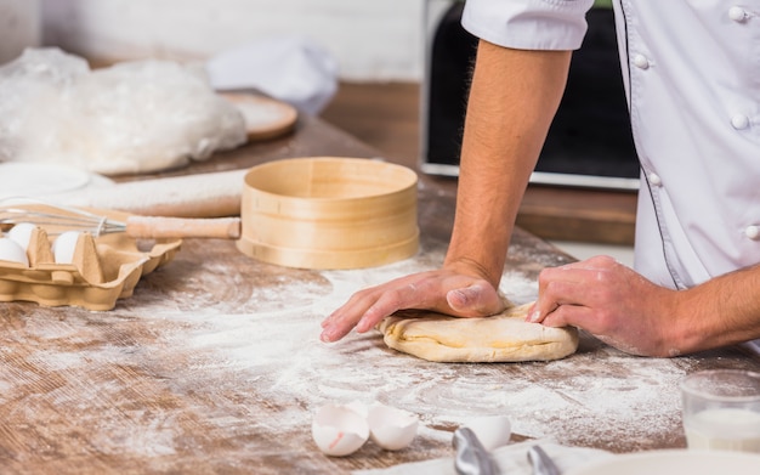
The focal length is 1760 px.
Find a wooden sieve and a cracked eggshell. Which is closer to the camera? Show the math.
Wooden sieve: pixel (329, 213), depth ~ 195.1 cm
Cracked eggshell: pixel (339, 430), depth ~ 147.7 cm
Depths: 147.7 < 195.1
Answer: cracked eggshell
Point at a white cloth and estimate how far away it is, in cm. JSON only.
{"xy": [279, 71], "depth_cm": 324.1}
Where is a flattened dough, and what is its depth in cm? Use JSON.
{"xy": [477, 338], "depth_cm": 169.0}
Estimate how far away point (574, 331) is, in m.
1.718
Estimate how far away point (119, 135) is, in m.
2.324
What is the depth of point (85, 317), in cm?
179.5
